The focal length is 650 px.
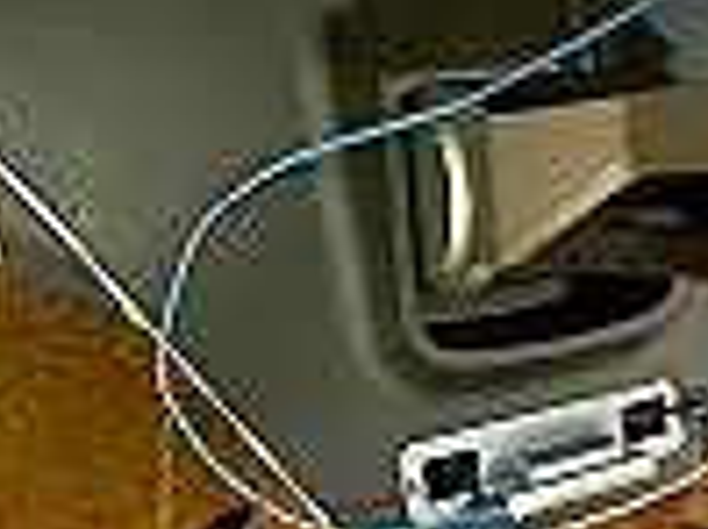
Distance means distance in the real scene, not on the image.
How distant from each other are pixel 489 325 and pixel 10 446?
1.657 feet

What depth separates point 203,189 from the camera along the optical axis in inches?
14.99

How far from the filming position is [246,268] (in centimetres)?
38.3

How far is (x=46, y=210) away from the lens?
1.182 ft

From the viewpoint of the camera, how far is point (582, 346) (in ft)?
1.43

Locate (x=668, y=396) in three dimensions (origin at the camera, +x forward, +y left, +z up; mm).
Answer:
(491, -237, -100)

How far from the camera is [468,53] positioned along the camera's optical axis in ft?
1.50

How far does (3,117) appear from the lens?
357 millimetres

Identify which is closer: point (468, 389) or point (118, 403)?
point (468, 389)

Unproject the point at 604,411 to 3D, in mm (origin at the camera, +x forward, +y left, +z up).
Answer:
(471, -181, -106)

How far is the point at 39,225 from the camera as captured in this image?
0.37 m

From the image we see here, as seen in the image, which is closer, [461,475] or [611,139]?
[611,139]

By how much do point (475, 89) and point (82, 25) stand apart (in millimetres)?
226

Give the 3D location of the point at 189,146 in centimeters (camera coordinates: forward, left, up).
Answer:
(38.1, 9.7, 7.0)

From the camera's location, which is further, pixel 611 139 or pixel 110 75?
pixel 110 75

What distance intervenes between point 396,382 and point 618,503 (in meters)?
0.19

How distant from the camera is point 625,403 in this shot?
0.48m

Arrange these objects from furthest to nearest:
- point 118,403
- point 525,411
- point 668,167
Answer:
point 118,403, point 525,411, point 668,167

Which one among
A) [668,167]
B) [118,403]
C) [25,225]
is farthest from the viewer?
[118,403]

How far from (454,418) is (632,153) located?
23.2cm

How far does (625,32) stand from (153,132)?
34.4cm

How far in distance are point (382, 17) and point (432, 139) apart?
14.1 cm

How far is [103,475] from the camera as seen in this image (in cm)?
68.4
